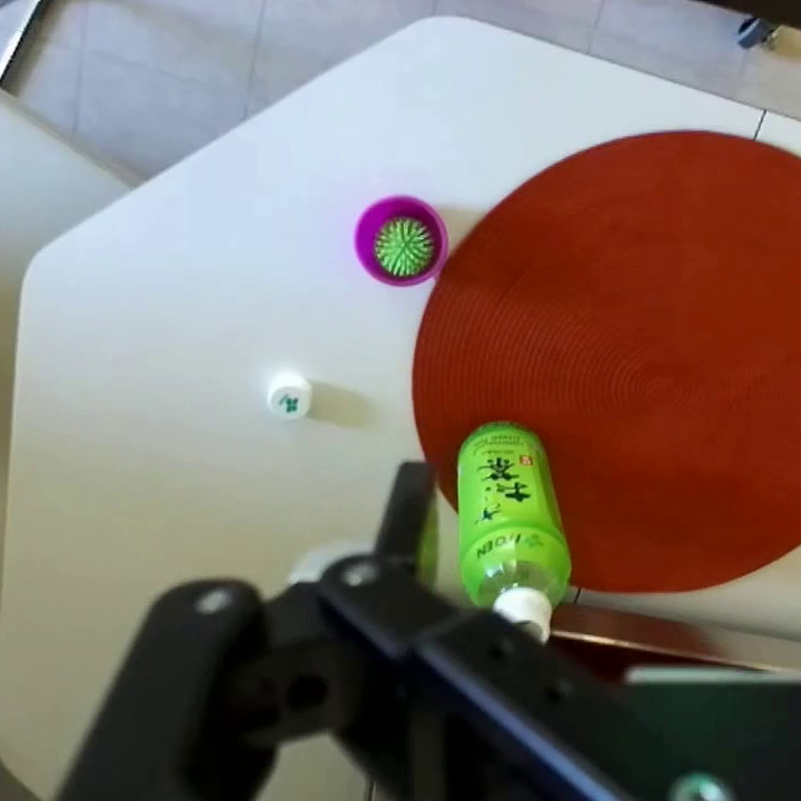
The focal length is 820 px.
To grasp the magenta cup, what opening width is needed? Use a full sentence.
The breadth of the magenta cup is about 0.060 metres.
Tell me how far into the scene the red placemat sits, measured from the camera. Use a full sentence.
The red placemat is at a depth of 0.582 metres.
